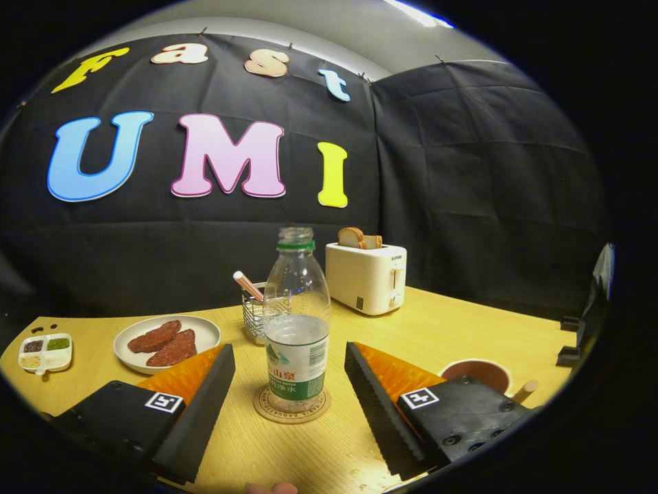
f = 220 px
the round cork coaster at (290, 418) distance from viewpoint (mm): 167
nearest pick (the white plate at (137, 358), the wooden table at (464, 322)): white plate
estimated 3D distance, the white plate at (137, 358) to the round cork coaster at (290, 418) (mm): 263
